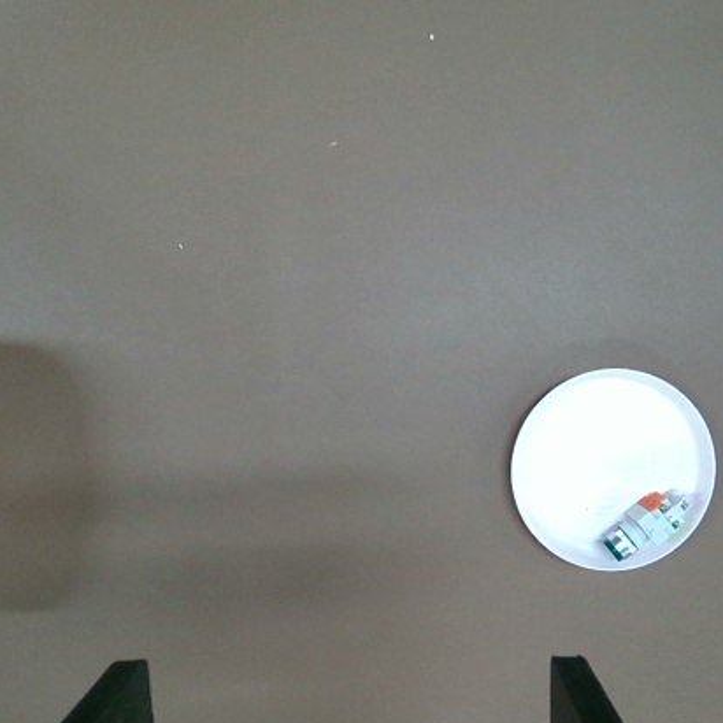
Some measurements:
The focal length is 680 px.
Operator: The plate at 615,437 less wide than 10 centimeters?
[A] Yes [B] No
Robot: [B] No
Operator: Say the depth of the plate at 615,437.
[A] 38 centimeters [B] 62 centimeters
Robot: [B] 62 centimeters
